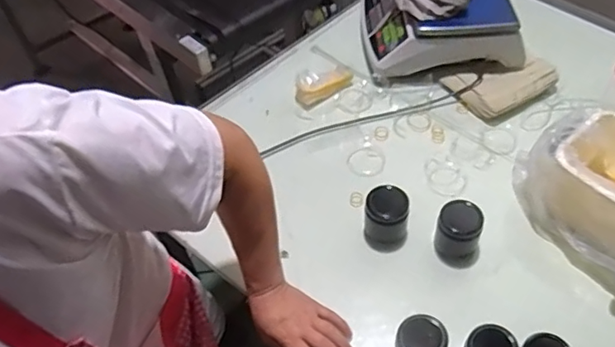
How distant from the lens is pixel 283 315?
725 mm

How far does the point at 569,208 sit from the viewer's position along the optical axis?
0.761 metres

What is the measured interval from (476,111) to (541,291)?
37.8cm

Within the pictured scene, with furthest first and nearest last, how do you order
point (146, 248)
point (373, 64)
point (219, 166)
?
point (373, 64) > point (146, 248) > point (219, 166)

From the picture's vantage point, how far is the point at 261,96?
1064mm

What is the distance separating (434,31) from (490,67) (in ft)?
0.477

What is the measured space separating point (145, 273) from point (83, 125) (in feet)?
0.867

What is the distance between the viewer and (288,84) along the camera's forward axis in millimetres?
1059

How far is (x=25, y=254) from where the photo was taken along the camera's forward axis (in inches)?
18.02

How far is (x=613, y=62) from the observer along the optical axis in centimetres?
106.0

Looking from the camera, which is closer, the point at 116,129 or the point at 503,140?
the point at 116,129

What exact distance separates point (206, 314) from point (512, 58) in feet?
2.375

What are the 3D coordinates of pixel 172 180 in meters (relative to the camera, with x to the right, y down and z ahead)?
(-0.126, 0.008, 0.537)

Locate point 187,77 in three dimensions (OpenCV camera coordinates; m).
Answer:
(-0.263, -0.212, 1.282)

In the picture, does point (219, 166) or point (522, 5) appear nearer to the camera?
point (219, 166)

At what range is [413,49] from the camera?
1.010m

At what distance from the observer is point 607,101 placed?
0.995 metres

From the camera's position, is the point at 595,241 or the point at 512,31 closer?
the point at 595,241

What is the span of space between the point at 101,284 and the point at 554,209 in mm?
626

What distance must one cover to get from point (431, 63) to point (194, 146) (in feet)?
1.961

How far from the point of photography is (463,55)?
39.57 inches

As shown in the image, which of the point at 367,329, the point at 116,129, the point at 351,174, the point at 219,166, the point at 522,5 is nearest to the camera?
the point at 116,129

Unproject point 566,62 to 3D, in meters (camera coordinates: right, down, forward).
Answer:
(0.534, -0.229, 1.073)
